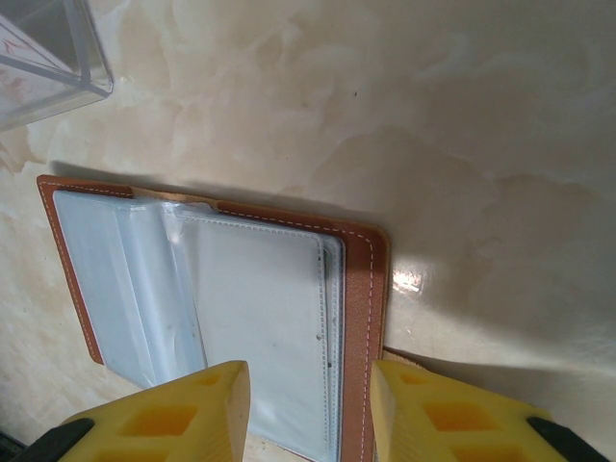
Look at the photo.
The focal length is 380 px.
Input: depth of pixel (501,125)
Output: The camera is 8.1 centimeters from pixel (501,125).
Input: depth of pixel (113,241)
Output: The camera is 15.0 centimeters from pixel (113,241).
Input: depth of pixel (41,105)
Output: The camera is 15.2 centimeters from pixel (41,105).
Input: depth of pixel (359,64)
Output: The camera is 9.1 centimeters from pixel (359,64).
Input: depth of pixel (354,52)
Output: The camera is 9.0 centimeters from pixel (354,52).
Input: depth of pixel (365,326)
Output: The camera is 11.5 centimeters from pixel (365,326).
